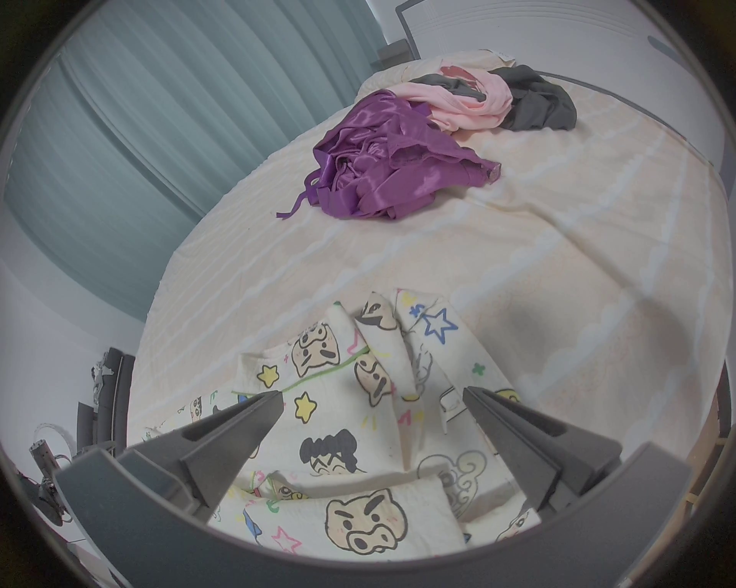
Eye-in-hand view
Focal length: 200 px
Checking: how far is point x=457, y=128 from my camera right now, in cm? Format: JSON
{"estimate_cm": 21.2}

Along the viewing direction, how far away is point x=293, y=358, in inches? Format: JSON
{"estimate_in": 6.4}

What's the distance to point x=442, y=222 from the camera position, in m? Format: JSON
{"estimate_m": 0.175}

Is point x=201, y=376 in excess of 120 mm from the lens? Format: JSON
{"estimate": true}

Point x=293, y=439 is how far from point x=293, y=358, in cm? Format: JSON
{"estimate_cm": 6.6}

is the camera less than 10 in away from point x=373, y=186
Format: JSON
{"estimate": true}

